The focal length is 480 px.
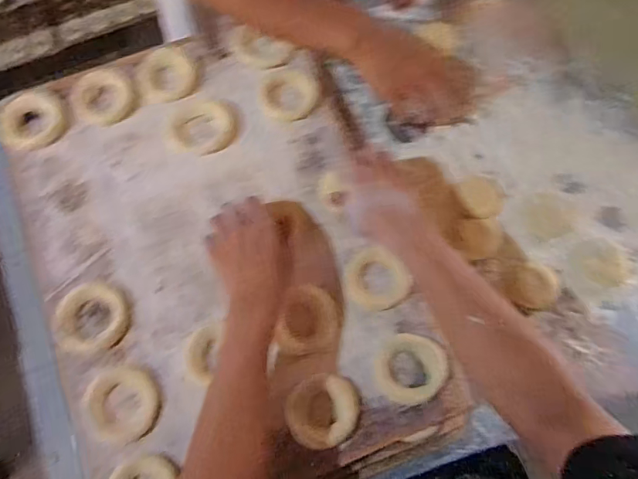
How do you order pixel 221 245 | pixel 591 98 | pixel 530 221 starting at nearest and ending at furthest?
1. pixel 221 245
2. pixel 530 221
3. pixel 591 98

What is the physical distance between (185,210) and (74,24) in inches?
50.11

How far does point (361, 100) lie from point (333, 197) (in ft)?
0.689

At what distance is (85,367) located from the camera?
1.827ft

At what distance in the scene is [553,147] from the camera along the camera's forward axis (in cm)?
67.7

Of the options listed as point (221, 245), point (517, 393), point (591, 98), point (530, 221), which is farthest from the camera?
point (591, 98)

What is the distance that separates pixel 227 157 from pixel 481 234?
0.355 m

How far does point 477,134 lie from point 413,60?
0.150 meters

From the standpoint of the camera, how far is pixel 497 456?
0.568 metres

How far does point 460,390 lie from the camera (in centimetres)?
54.6

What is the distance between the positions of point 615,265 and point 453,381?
0.277 meters

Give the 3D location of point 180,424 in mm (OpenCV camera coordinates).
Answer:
(-159, 212, 546)

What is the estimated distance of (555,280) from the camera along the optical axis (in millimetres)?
615

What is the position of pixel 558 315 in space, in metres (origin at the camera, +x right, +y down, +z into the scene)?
(0.300, 0.095, 0.598)

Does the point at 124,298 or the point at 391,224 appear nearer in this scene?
the point at 391,224

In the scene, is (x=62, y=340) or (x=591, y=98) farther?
(x=591, y=98)

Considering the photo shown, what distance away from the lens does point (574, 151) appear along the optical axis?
2.200 ft

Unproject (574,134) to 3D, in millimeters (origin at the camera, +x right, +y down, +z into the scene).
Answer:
(362, -148, 676)

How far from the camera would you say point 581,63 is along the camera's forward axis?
2.391 feet

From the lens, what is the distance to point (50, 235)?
60.6cm

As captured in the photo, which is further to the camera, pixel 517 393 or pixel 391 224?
pixel 391 224

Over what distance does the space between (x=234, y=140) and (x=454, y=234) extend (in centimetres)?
32.3

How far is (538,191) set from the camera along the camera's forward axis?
25.89 inches
